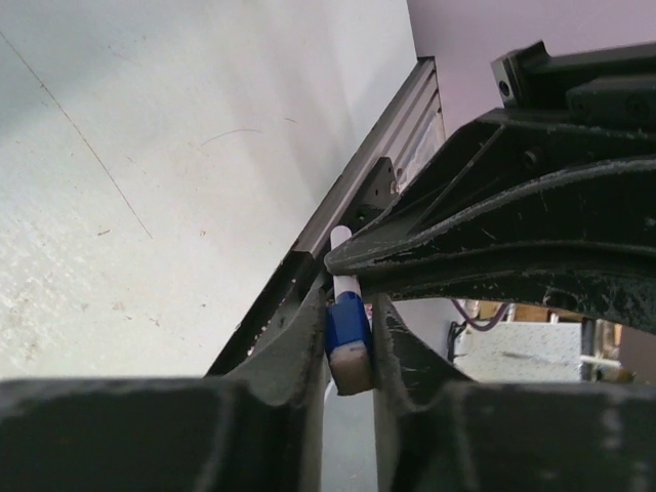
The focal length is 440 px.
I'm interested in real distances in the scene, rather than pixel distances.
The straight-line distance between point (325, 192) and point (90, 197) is 8.3 in.
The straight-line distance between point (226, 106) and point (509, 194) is 8.4 in.
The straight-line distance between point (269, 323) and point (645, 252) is 10.6 in.
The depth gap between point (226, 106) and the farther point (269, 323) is 2.1 in.
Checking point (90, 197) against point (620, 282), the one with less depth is point (620, 282).
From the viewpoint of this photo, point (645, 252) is 3.9 in away.
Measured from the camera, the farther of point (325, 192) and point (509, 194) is point (325, 192).
